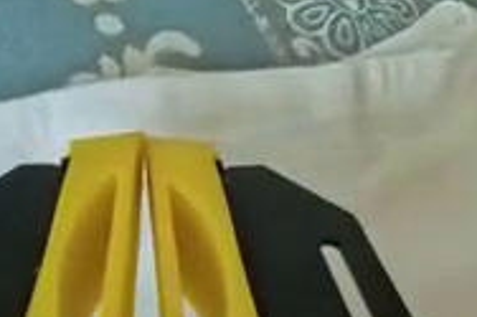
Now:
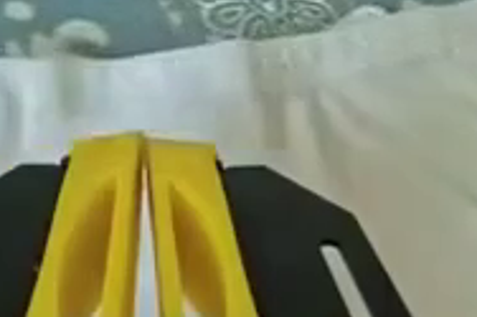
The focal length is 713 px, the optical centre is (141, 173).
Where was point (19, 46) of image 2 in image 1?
[113, 61]
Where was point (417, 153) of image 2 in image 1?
out of view
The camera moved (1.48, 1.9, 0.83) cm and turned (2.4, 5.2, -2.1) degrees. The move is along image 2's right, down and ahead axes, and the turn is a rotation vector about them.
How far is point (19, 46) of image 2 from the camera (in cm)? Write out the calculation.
Match in image 1: (113, 61)
Lens distortion: small
With the camera's turn undone = (113, 61) rotated by (-2.4, -5.2, 2.1) degrees = (52, 89)
Disparity in y = 89 - 46 = 43 px
Pixels from centre = 89 - 173 = -84 px
Depth = (focal length * move down - pixels from centre * move ahead) / disparity = (713 * 1.9 - (-84) * 0.83) / 43 = (1354.7 - (-69.72)) / 43 = 1424.42 / 43 = 33.1 cm
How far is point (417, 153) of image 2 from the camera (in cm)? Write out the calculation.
Match in image 1: out of view, so can't triangulate
Depth ~ 38.7 cm
